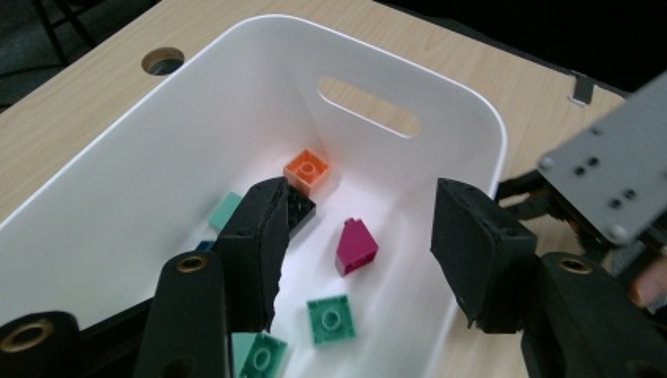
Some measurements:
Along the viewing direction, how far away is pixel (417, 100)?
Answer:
~22 centimetres
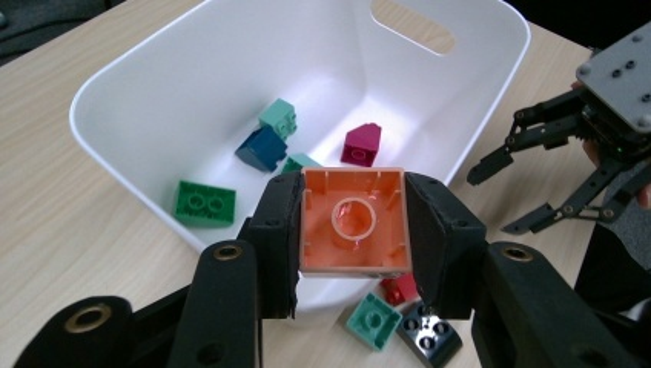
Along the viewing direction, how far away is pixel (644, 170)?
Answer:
~22 centimetres
